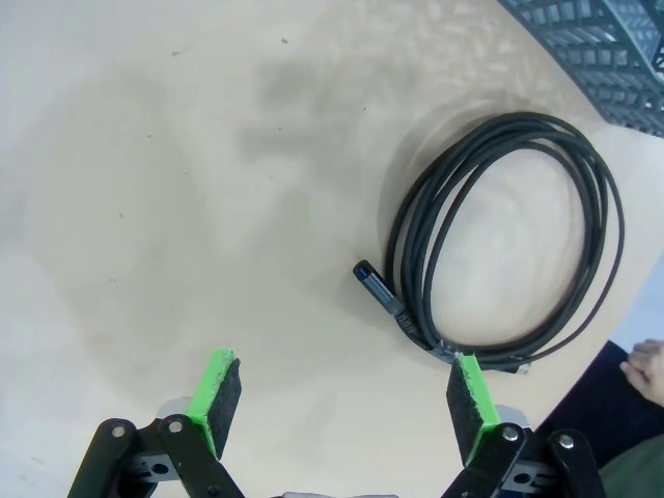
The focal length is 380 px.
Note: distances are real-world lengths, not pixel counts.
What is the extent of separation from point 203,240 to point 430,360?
16.0 centimetres

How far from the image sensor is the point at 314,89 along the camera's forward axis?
173 millimetres

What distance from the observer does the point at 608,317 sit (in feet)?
0.858

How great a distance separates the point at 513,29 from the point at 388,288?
0.555ft

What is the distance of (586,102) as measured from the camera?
0.197 metres

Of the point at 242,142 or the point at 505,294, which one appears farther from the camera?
the point at 505,294

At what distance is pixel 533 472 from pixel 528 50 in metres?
0.215

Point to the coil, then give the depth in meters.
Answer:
(508,245), 0.220 meters

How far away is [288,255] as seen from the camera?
19.9 cm

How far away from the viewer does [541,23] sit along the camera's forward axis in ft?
0.512

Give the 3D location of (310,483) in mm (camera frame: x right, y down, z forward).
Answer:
(-21, 183, 265)

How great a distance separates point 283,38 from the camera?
16.2 cm

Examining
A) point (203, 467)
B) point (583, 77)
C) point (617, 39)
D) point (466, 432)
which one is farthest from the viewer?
point (583, 77)

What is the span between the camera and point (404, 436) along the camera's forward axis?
0.855ft

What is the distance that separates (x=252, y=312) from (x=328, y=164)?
91mm

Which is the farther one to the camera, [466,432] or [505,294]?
[505,294]

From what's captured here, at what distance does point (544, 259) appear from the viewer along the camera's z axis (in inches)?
8.99

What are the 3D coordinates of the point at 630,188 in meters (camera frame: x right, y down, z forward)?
(0.225, -0.052, 0.224)
